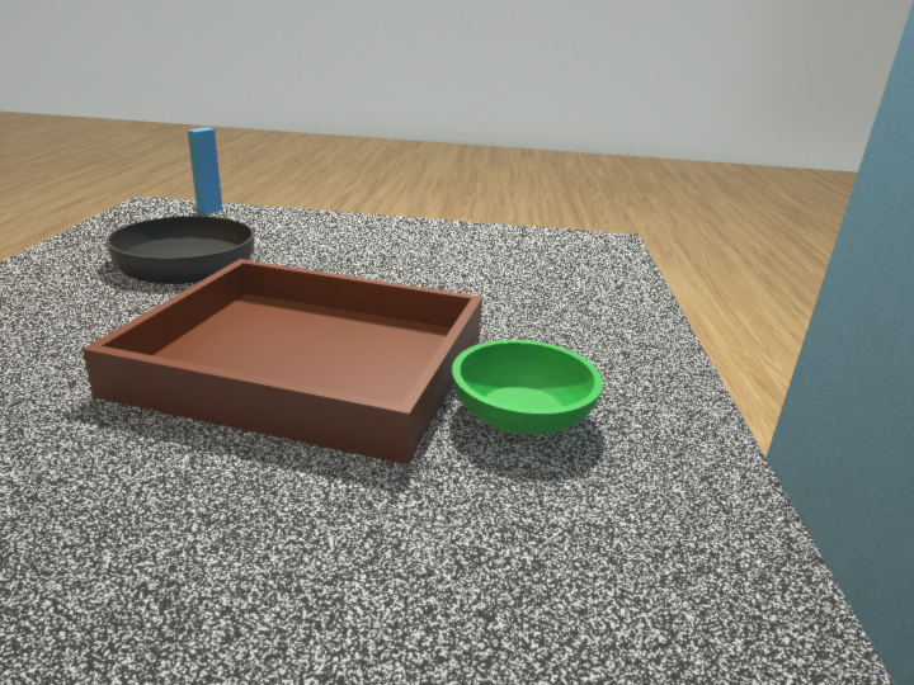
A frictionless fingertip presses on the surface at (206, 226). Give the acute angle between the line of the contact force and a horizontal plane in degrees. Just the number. 9
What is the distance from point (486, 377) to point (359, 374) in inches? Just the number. 3
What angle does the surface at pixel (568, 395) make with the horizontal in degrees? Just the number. 41
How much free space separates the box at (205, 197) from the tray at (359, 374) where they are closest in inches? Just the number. 10
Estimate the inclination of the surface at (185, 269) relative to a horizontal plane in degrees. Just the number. 78
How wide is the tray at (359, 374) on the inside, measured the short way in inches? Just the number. 6
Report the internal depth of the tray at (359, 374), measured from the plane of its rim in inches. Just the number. 1
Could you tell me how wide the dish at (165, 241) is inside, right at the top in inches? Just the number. 5
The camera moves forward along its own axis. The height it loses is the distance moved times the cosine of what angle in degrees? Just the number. 63
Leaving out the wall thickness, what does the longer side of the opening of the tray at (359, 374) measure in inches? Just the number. 7
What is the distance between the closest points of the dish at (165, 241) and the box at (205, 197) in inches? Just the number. 4
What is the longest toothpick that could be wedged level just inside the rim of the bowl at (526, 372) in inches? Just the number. 3
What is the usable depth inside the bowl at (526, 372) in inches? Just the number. 1
